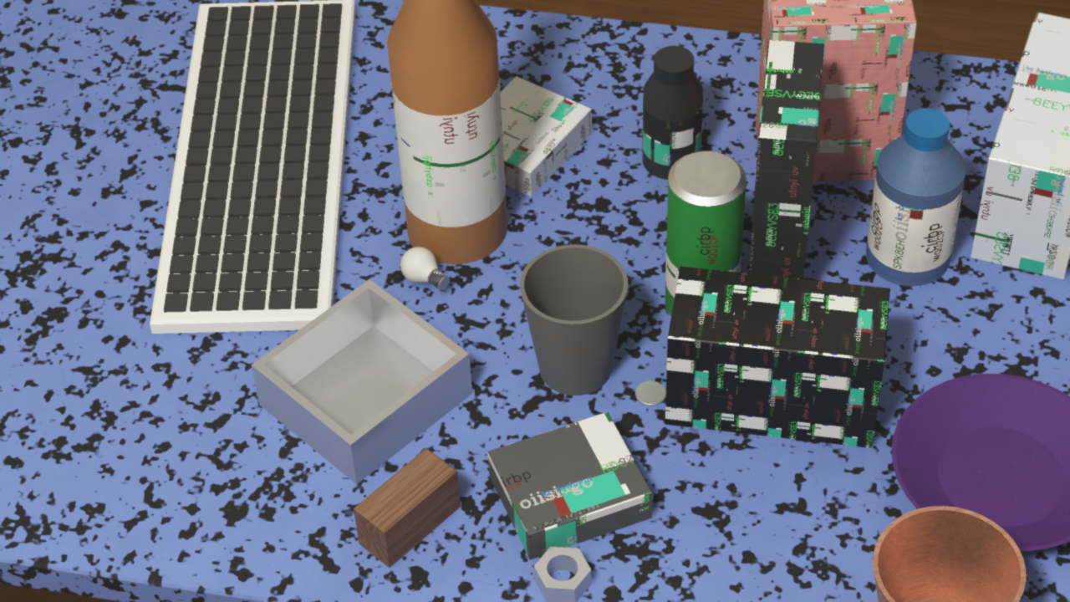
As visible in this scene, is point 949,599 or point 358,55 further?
point 358,55

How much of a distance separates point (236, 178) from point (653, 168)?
319 mm

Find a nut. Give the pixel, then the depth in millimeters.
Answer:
(563, 562), 1352 millimeters

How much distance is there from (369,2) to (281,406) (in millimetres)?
459

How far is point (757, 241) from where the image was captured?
1453mm

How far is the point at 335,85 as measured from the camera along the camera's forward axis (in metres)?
1.662

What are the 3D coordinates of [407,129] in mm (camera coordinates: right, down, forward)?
(-90, -121, 1459)

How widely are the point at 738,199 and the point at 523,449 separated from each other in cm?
22.3

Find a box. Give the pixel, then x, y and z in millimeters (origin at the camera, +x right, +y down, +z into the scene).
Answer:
(786,158), at (168, -95, 1391)

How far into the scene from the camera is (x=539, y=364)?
145.4 cm

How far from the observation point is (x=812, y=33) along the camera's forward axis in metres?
1.483

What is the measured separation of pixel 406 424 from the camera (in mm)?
1417

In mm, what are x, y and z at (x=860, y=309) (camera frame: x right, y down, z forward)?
(216, 6, 1380)

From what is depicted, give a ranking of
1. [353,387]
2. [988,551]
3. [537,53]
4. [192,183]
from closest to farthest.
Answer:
1. [988,551]
2. [353,387]
3. [192,183]
4. [537,53]

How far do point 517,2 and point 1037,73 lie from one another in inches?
57.64

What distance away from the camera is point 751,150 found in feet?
5.311

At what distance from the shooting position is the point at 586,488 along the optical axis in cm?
136.6

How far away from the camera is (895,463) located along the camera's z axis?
54.38 inches

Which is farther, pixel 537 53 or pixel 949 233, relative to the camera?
pixel 537 53
